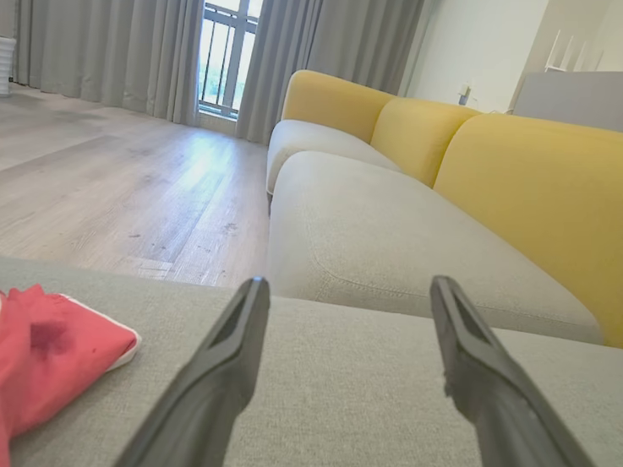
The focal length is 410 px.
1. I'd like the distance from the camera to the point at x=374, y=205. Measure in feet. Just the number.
3.0
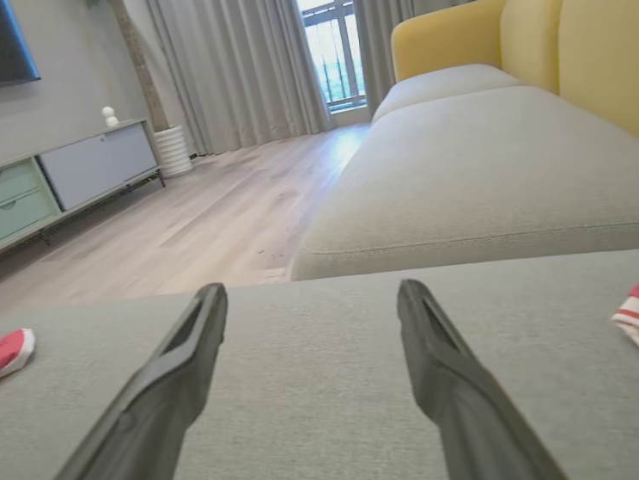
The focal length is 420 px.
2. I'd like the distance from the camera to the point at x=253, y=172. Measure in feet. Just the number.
9.2
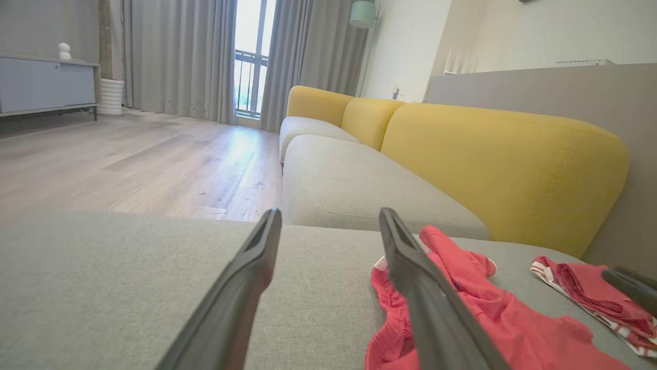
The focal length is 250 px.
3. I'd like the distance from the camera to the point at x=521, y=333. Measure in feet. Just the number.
0.7
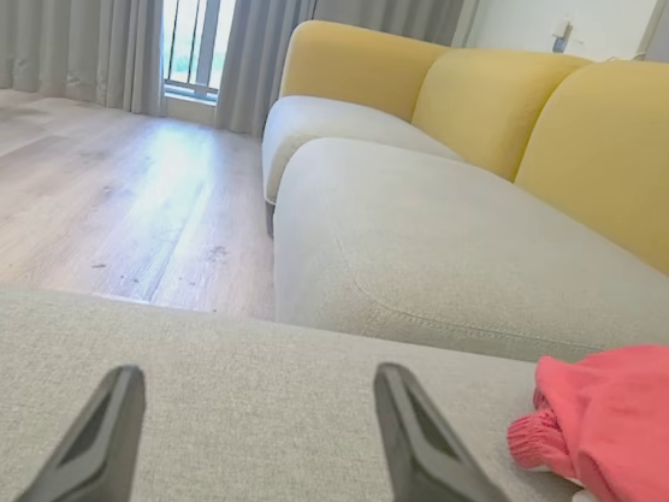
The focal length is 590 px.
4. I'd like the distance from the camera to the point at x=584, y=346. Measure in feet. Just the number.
2.1
